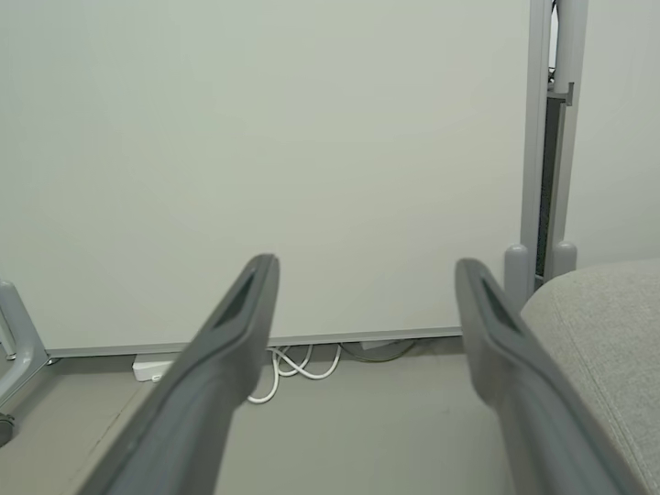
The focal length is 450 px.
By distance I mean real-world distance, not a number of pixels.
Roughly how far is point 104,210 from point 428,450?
676 millimetres

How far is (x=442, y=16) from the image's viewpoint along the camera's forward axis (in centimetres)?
61.1

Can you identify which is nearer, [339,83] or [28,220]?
[339,83]

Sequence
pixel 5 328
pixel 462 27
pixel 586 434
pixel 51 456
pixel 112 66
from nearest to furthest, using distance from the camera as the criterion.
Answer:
pixel 586 434, pixel 462 27, pixel 112 66, pixel 51 456, pixel 5 328

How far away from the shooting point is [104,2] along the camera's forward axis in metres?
0.660

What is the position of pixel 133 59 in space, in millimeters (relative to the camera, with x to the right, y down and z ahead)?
(-293, -282, 689)

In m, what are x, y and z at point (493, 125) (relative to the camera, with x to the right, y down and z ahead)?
(0.249, -0.188, 0.665)

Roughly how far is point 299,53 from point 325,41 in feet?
0.140

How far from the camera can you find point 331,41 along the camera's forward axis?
644 millimetres

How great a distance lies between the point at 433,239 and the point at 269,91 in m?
0.355

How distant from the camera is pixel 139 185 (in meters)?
0.777

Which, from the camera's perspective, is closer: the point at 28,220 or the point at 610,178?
the point at 610,178

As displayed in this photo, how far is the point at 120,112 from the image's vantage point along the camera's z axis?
727mm

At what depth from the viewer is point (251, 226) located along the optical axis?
30.89 inches

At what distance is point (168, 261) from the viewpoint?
32.88 inches

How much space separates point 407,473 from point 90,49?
0.792 meters

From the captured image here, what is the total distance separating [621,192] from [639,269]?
31.6 cm

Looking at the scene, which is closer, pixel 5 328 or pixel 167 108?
pixel 167 108

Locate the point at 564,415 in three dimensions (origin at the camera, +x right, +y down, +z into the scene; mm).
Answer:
(34, 25, 62)

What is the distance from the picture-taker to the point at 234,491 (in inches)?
26.64

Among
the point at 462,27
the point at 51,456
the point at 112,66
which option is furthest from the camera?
the point at 51,456

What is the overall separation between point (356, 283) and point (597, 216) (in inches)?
16.81

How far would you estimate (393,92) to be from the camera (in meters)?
0.662
